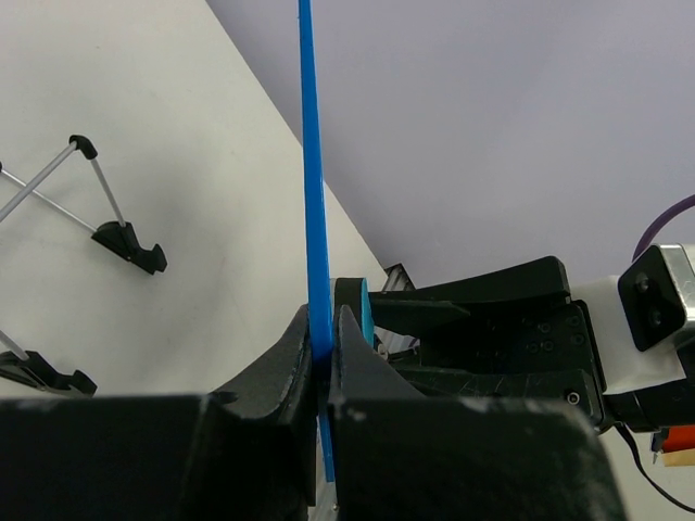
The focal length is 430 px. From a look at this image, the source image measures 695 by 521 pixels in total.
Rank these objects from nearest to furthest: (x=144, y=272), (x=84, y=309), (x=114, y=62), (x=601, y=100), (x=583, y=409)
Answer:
1. (x=583, y=409)
2. (x=84, y=309)
3. (x=144, y=272)
4. (x=114, y=62)
5. (x=601, y=100)

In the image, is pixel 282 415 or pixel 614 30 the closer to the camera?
pixel 282 415

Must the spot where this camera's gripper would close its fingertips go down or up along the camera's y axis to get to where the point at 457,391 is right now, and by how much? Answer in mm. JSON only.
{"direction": "down", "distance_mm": 42}

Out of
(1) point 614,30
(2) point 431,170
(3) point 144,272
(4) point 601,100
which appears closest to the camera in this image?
(3) point 144,272

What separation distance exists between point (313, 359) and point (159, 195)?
0.47m

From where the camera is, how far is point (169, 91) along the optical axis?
57.4cm

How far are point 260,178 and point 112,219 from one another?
0.26m

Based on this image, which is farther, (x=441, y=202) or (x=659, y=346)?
(x=441, y=202)

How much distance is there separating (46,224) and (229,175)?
0.859 ft

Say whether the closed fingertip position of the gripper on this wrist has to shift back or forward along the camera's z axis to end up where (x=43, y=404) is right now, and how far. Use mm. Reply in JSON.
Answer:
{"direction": "back", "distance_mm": 115}

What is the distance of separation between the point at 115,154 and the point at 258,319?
0.26 metres

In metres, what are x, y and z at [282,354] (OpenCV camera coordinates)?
(-0.014, 0.020, 0.098)

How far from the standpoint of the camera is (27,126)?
0.41m

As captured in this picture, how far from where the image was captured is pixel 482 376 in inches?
8.02

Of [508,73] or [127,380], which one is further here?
[508,73]

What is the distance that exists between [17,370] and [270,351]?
1.064 ft

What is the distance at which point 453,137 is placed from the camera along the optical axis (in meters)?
0.73

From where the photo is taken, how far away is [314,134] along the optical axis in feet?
0.48

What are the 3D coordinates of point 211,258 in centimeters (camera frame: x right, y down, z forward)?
(-16.6, -0.8, 53.0)

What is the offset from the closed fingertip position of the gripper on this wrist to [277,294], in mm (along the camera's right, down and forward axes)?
(-90, 24, 451)

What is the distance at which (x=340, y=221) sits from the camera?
805 mm

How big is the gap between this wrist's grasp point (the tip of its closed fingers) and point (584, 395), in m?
0.12

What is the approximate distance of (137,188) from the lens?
0.48 meters

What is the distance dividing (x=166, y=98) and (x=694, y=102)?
29.02 inches

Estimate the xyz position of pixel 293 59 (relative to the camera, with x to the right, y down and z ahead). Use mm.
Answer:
(-92, -368, 759)

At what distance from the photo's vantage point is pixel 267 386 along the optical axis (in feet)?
0.26

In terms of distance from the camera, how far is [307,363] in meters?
0.09
